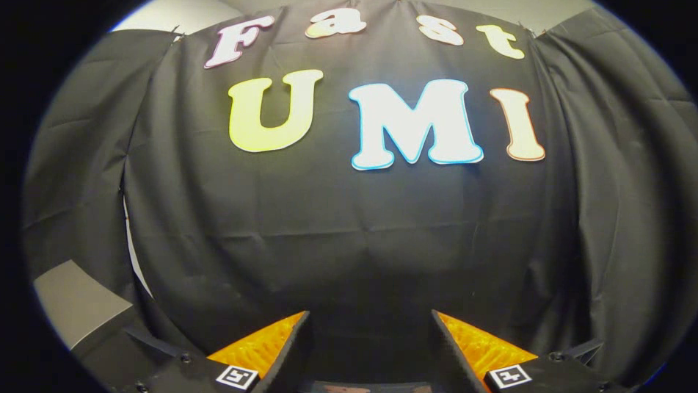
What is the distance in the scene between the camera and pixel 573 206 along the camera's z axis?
1.600ft

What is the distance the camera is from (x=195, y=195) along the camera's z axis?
0.688 meters

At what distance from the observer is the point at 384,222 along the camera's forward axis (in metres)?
0.628

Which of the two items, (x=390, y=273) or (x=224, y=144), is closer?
(x=390, y=273)

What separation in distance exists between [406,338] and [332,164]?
2.145ft

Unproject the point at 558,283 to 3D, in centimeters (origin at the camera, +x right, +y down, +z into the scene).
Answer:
(69.5, 30.9, 52.3)

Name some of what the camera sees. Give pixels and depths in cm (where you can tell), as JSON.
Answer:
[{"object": "small square tag", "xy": [236, 377]}, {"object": "black cloth wall", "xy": [369, 244], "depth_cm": 63.1}]

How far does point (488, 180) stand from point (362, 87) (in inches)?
18.99

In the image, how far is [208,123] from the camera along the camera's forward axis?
69.7 cm

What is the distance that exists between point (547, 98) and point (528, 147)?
310mm

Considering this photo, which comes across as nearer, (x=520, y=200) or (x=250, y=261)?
(x=520, y=200)

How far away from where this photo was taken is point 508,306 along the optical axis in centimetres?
58.7

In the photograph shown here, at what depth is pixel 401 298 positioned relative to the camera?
61.8 centimetres

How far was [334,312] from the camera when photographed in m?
0.646

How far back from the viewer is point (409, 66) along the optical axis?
648mm

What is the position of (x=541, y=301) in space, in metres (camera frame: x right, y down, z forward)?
(0.662, 0.398, 0.555)

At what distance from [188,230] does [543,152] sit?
1217 mm
